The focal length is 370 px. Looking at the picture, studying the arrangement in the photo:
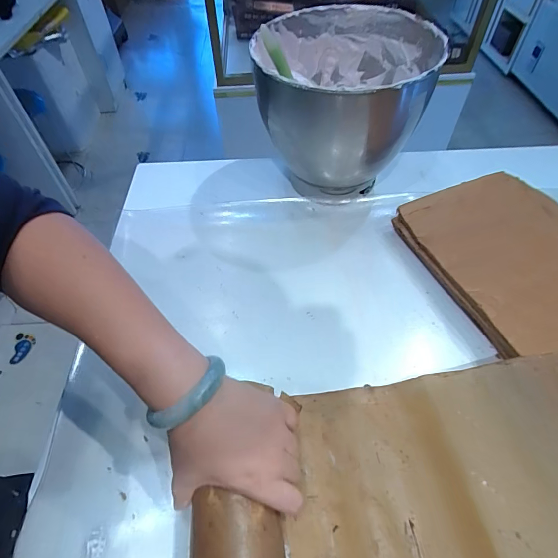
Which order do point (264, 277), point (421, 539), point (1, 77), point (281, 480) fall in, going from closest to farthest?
point (281, 480)
point (421, 539)
point (264, 277)
point (1, 77)

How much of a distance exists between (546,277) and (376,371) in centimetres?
22.9

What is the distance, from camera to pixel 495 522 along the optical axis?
0.316m

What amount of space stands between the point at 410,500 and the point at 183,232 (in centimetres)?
44.5

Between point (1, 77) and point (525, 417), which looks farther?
point (1, 77)

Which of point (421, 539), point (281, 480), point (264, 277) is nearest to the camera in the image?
point (281, 480)

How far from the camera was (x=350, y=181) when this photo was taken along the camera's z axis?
21.91 inches

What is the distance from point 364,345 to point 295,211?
0.242m

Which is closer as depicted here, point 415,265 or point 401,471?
point 401,471

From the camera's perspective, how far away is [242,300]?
48.7 centimetres

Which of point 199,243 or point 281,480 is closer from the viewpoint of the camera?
point 281,480

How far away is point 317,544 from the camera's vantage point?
0.330 m

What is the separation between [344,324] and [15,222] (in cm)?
36.0

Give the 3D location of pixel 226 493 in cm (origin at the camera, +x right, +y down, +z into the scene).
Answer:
(-4.3, 17.2, 29.5)

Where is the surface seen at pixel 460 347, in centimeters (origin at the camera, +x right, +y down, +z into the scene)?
(21.9, 8.2, 44.7)

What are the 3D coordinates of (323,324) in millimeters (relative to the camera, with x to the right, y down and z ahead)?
(57, 58, 470)

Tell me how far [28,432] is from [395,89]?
1.621 m

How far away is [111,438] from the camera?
39.1cm

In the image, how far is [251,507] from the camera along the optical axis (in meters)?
0.291

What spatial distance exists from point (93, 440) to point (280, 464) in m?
0.223

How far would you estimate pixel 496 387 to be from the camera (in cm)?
37.6

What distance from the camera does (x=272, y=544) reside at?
0.943ft

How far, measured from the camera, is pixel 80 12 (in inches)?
83.33
